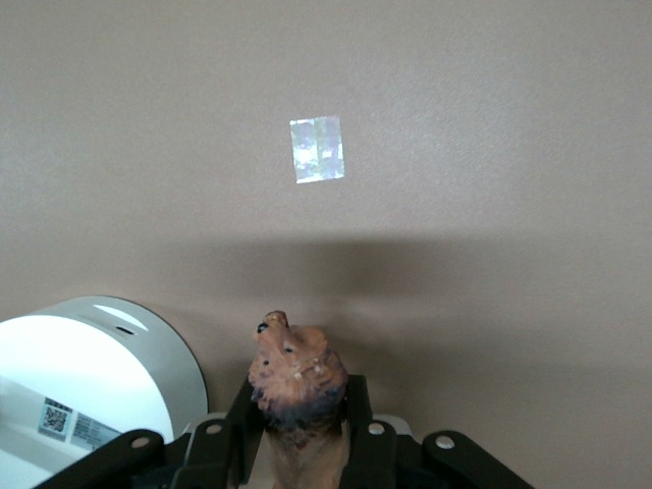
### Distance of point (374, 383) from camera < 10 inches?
yes

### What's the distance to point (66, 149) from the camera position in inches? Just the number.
7.9

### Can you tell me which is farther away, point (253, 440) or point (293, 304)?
point (293, 304)

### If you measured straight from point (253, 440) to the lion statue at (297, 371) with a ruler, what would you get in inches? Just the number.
1.1

